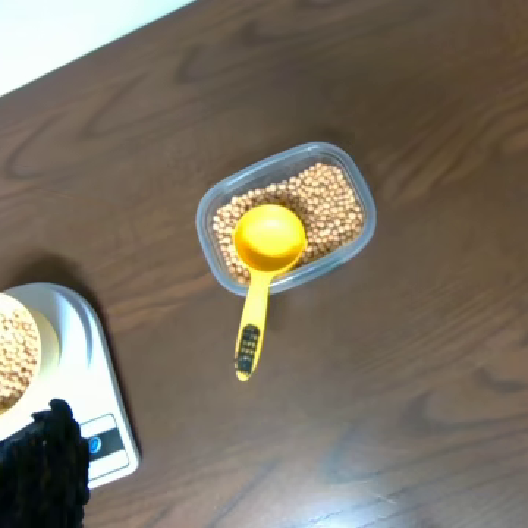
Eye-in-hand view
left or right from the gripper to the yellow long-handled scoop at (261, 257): Left
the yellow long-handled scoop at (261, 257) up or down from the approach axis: Down
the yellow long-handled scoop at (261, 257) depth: 43.9 cm
